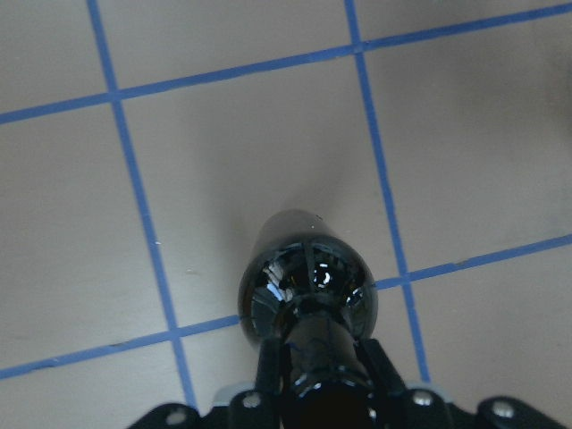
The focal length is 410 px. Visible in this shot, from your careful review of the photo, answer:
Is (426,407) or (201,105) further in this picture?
(201,105)

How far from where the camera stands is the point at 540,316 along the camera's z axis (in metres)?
0.441

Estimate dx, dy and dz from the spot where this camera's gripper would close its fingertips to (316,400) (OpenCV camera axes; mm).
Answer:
(-4, -6, -45)

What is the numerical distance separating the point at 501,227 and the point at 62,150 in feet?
1.480

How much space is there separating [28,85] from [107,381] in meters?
0.298

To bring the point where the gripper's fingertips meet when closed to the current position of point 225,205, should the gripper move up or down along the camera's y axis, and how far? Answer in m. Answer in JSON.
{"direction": "up", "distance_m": 0.067}

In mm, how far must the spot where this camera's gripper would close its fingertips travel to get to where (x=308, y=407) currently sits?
45

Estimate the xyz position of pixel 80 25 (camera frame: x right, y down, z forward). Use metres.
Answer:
(-0.201, -0.181, 0.396)

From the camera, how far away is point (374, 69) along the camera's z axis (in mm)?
418

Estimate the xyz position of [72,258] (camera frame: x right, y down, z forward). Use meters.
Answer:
(-0.212, 0.044, 0.404)

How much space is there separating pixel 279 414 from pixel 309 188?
310mm

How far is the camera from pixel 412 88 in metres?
0.422

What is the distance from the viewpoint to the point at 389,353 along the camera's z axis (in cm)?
43.1

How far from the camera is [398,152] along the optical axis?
424mm

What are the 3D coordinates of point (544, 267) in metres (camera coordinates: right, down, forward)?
(0.272, 0.058, 0.440)

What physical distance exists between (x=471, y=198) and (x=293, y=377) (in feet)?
1.196

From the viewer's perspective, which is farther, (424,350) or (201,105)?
(424,350)

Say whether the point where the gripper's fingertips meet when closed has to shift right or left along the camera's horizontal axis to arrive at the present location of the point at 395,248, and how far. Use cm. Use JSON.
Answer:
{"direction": "right", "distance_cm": 9.7}

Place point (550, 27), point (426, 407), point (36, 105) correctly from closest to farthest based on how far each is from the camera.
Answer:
point (426, 407), point (36, 105), point (550, 27)

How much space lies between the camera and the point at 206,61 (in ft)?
1.332

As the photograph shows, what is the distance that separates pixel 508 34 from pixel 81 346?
536 mm

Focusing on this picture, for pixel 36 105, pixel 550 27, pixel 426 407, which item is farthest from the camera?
pixel 550 27

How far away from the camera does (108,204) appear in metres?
0.404

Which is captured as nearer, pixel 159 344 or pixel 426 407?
pixel 426 407

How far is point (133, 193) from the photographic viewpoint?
0.406 meters

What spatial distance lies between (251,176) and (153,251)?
122mm

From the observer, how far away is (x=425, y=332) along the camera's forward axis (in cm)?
43.3
